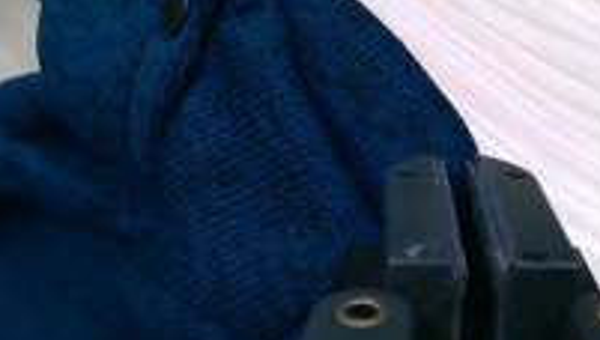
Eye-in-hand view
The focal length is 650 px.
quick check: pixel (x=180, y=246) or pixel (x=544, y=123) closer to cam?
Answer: Pixel (x=180, y=246)
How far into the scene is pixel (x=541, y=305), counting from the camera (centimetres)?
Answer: 6.9 centimeters
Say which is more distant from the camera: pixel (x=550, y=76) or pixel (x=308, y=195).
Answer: Pixel (x=550, y=76)
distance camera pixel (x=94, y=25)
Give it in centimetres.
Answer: 13.7 centimeters
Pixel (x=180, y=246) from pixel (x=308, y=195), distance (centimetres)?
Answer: 2.2 centimeters
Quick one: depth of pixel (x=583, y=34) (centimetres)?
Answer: 26.8 centimeters
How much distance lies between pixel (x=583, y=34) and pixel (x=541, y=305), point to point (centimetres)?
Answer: 23.4 centimeters
